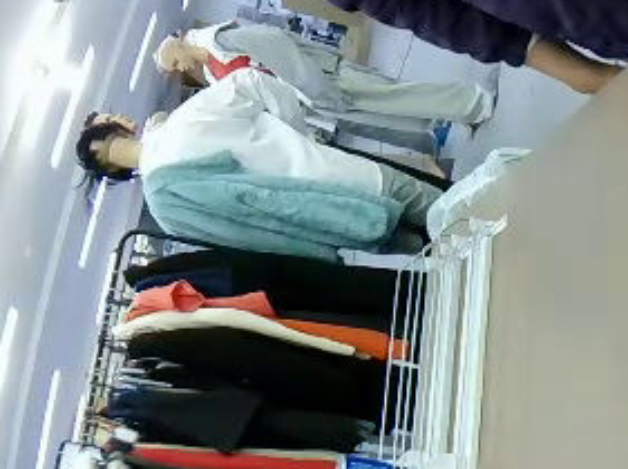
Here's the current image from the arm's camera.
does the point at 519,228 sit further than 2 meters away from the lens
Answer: nope
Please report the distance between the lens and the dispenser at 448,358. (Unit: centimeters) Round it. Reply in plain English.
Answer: Looking through the camera, the dispenser at 448,358 is about 120 centimeters away.
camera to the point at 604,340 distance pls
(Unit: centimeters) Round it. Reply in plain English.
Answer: Measured from the camera, the point at 604,340 is 77 centimeters away.
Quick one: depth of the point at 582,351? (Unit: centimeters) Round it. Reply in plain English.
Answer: In camera coordinates, the point at 582,351 has a depth of 81 centimeters.
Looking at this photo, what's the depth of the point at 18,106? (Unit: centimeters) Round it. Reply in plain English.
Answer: Seen from the camera, the point at 18,106 lies at a depth of 381 centimeters.
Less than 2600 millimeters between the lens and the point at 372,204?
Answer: yep
